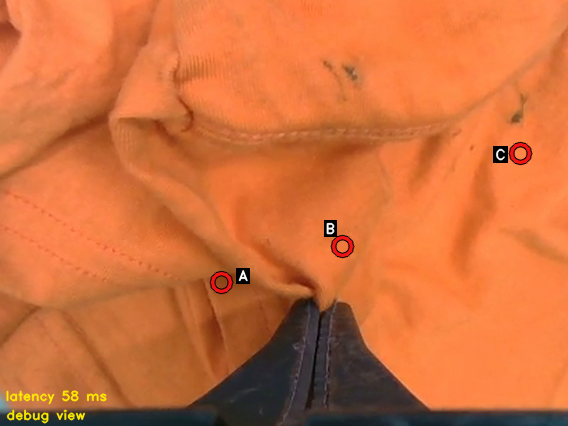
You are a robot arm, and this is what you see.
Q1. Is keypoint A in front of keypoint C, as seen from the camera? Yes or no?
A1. yes

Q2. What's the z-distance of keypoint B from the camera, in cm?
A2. 12.9 centimetres

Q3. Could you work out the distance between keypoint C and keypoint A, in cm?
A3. 10.1 centimetres

